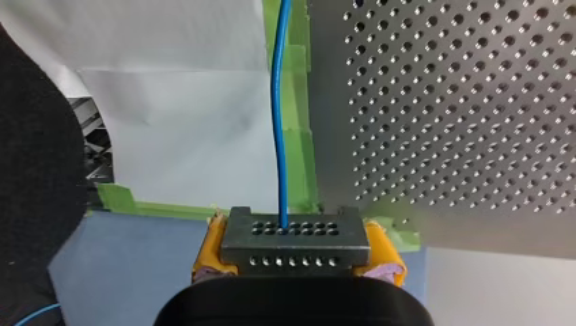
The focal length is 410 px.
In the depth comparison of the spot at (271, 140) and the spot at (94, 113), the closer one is the spot at (271, 140).
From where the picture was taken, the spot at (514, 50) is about 34 cm away.
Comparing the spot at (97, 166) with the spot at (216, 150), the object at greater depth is the spot at (97, 166).
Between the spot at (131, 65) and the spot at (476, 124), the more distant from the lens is the spot at (131, 65).
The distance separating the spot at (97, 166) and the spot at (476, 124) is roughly 53 cm.
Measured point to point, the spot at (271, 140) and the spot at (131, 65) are 18 cm apart.
